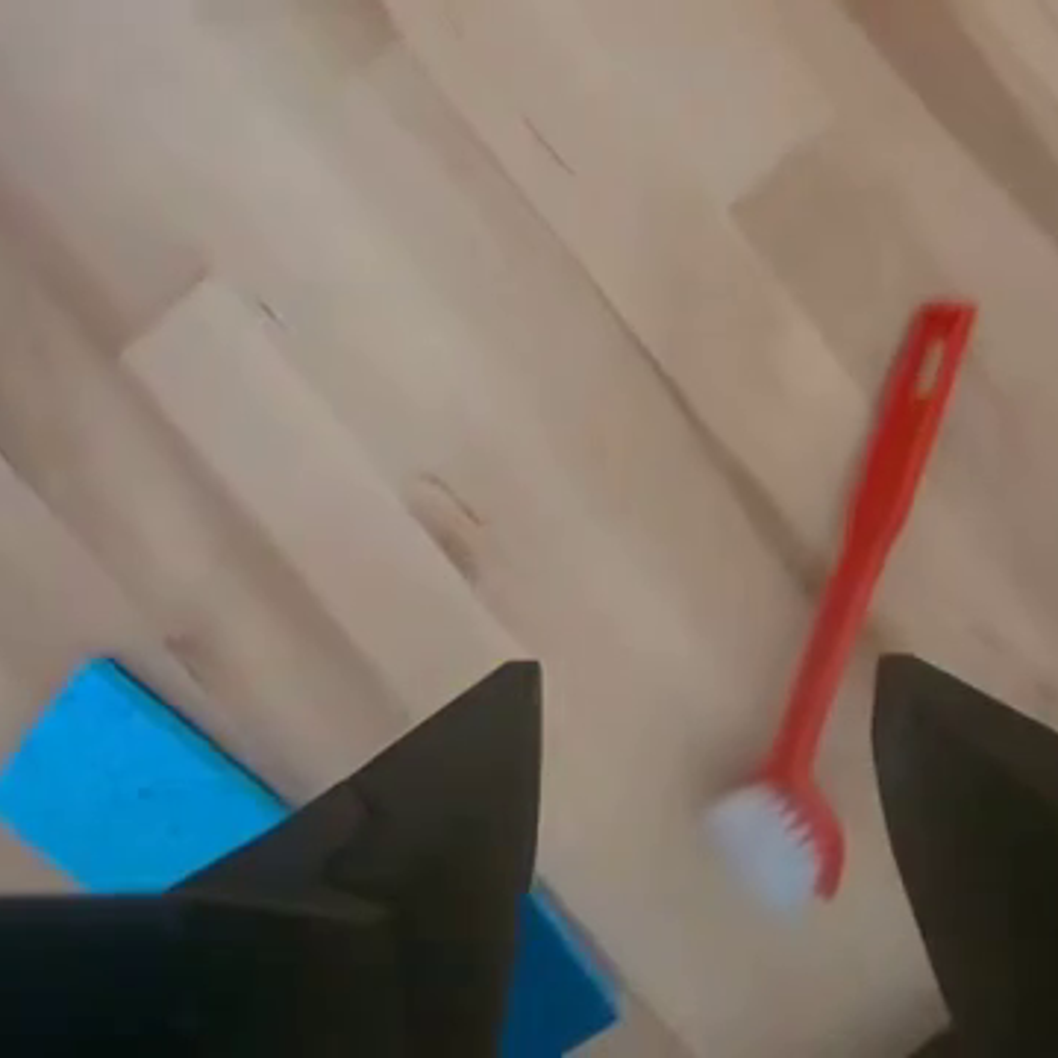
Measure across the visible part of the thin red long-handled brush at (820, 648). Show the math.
Real span ≈ 16.8 cm
Edge pixels: (761, 898), (885, 377)
Apparent span = √((885 − 761)² + (898 − 377)²) = 536 px
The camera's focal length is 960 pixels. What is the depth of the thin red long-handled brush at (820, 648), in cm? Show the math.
Distance from the camera = focal length × real span ÷ apparent span = 960 × 16.8 ÷ 536 = 30.1 cm
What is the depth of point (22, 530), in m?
0.310
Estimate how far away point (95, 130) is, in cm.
29.5
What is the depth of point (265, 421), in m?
0.307
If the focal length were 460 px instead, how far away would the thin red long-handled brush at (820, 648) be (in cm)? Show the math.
Distance from the camera = focal length × real span ÷ apparent span = 460 × 16.8 ÷ 536 = 14.4 cm
